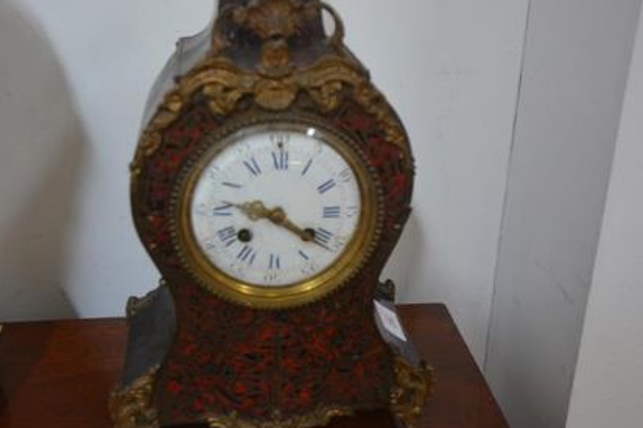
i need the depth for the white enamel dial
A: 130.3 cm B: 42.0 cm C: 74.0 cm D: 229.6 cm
C
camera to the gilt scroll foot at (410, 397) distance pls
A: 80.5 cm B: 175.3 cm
A
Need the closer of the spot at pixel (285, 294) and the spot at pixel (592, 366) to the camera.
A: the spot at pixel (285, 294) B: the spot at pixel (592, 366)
A
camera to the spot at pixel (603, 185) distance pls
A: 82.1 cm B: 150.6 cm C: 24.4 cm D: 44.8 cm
A
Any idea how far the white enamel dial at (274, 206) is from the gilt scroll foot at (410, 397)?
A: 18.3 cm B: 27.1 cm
A
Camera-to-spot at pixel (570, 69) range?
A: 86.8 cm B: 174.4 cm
A
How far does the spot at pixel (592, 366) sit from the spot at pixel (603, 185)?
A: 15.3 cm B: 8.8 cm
A
